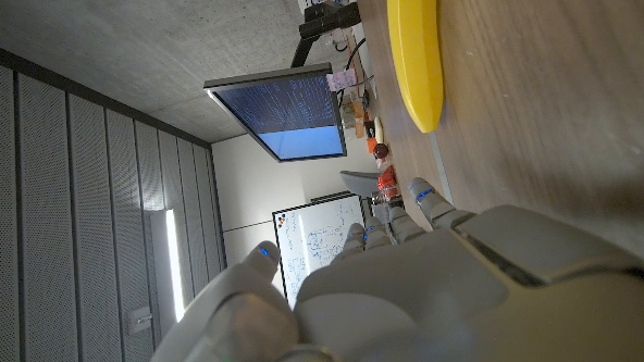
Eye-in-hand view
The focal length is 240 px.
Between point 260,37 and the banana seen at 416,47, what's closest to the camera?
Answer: Going with the banana seen at 416,47.
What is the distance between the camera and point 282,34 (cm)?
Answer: It's about 133.5 cm away.
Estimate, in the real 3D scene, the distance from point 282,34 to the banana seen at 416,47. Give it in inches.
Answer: 52.9 in
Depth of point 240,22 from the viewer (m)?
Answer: Approximately 1.217 m.
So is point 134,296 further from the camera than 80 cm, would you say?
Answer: Yep.
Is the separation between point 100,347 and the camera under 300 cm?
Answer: Yep.
